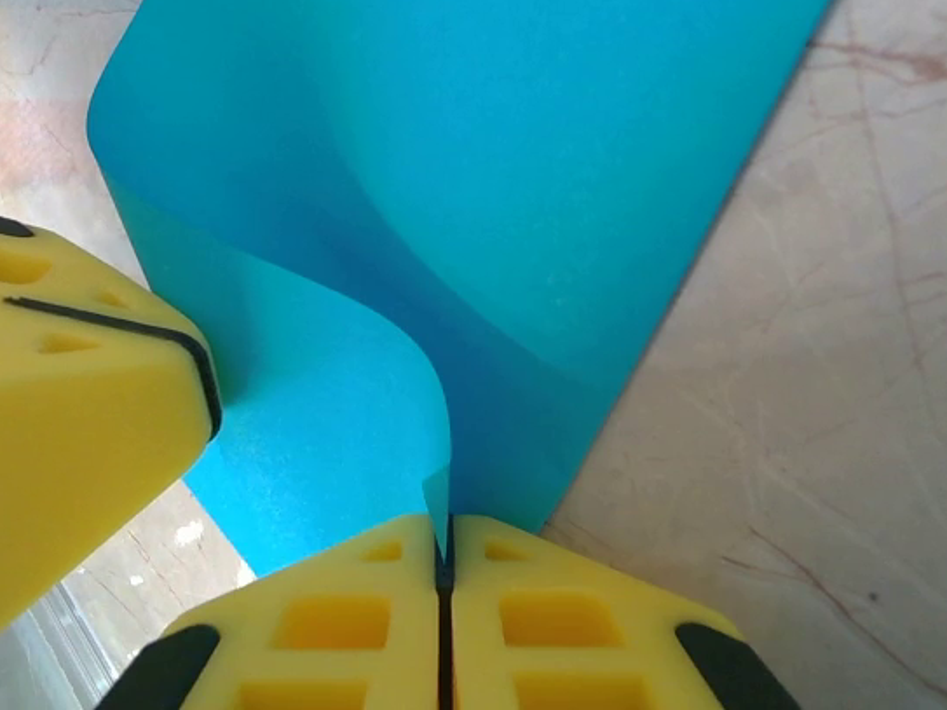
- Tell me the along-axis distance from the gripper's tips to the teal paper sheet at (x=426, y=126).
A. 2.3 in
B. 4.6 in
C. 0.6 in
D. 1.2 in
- C
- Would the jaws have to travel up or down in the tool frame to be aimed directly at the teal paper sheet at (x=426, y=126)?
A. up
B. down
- A
